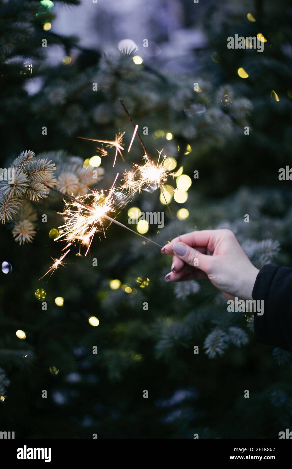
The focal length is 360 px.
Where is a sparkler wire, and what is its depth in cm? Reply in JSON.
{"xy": [104, 215], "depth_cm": 44.8}
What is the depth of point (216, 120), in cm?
59.4
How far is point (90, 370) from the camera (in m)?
0.635
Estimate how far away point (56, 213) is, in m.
0.556
